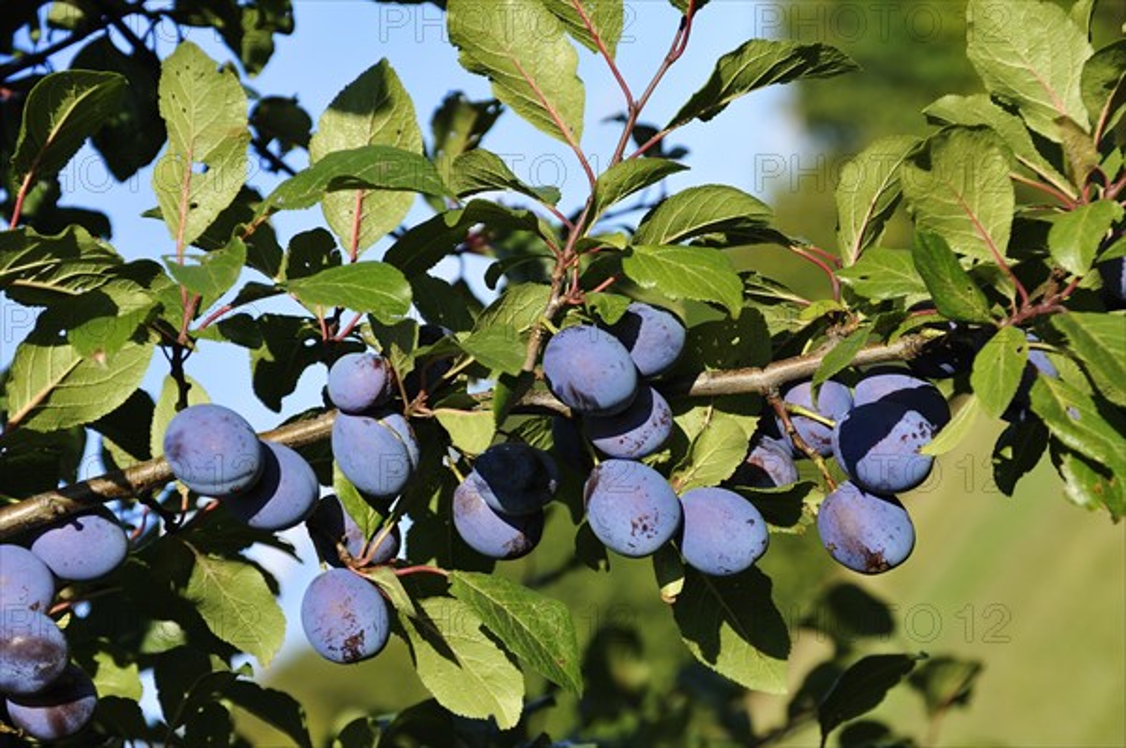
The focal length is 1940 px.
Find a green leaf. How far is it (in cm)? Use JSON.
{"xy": [199, 143], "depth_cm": 65.9}
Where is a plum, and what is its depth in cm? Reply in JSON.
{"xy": [884, 447], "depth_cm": 61.5}
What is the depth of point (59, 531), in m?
0.634
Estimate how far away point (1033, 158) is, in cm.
64.3
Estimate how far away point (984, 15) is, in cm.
63.6
